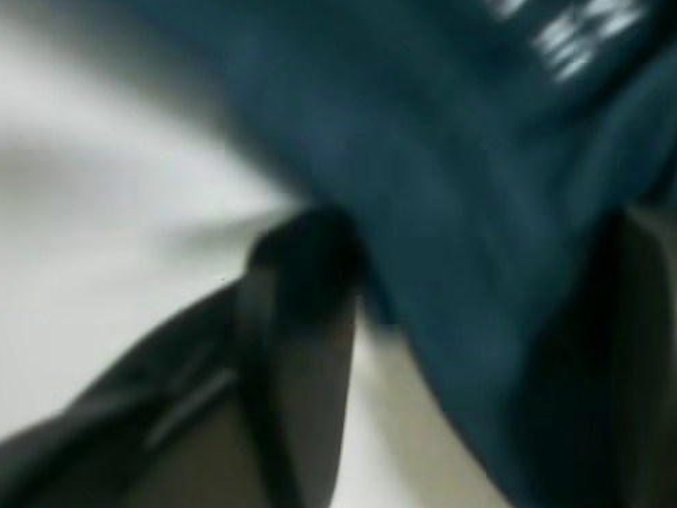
Operator: In this picture, how far from the camera is the point at (256, 352) (cm)? No need to be exact. Format: JSON
Robot: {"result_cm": 9}
Operator: From the camera, how far is the point at (123, 418) (cm)? No need to be exact. Format: JSON
Robot: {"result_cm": 8}
Operator: Camera distance of the point at (175, 209) (cm)? No need to be exact. Format: JSON
Robot: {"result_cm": 13}
